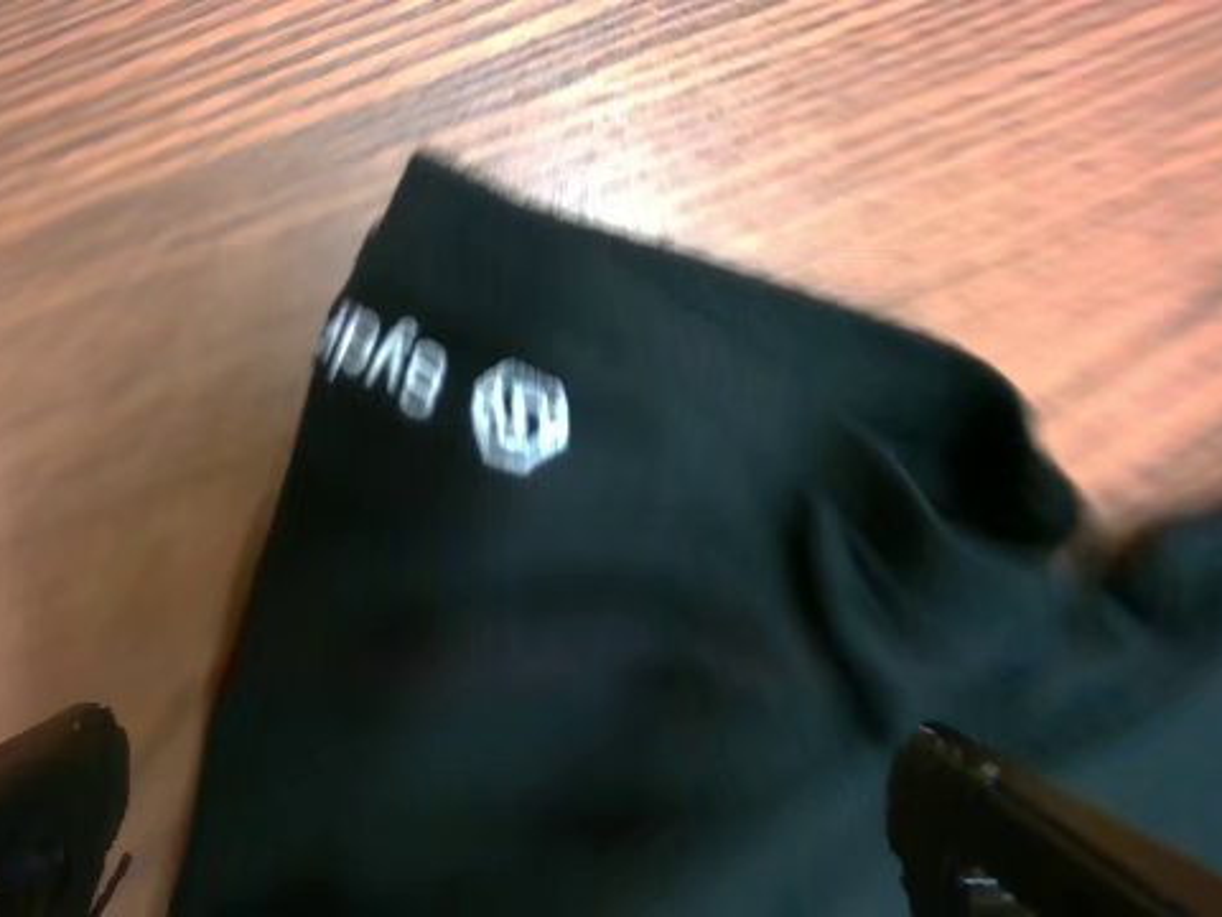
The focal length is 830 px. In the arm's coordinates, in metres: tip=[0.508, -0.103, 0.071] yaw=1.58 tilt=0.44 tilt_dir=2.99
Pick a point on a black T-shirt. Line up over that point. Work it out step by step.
Black T-shirt: pixel (678, 513)
Where the gripper would land: (483, 632)
Error right in the image ~ 0.038 m
Error up in the image ~ 0.023 m
Image right, in the arm's axes = (cos(yaw), sin(yaw)) = (cos(1.58), sin(1.58)) = (-0.009, 1.000)
Image up, in the arm's axes = (-sin(yaw), cos(yaw)) = (-1.000, -0.009)
Move = error right * image right + error up * image up = 0.038 * (-0.009, 1.000) + 0.023 * (-1.000, -0.009) = (-0.023, 0.038) m
Goal = tip + move = (0.508, -0.103) + (-0.023, 0.038) = (0.485, -0.065) m
Length of the move = sqrt((-0.023)**2 + 0.038**2) = 0.044 m
Lined up already (within 0.02 m)? 0.044 >= 0.02, so no
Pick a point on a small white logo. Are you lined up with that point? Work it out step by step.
Small white logo: pixel (520, 398)
Where the gripper would land: (483, 632)
Error right in the image ~ 0.006 m
Error up in the image ~ 0.044 m
Image right, in the arm's axes = (cos(yaw), sin(yaw)) = (cos(1.58), sin(1.58)) = (-0.009, 1.000)
Image up, in the arm's axes = (-sin(yaw), cos(yaw)) = (-1.000, -0.009)
Move = error right * image right + error up * image up = 0.006 * (-0.009, 1.000) + 0.044 * (-1.000, -0.009) = (-0.044, 0.006) m
Goal = tip + move = (0.508, -0.103) + (-0.044, 0.006) = (0.464, -0.097) m
Length of the move = sqrt((-0.044)**2 + 0.006**2) = 0.044 m
Lined up (within 0.02 m)? 0.044 >= 0.02, so no
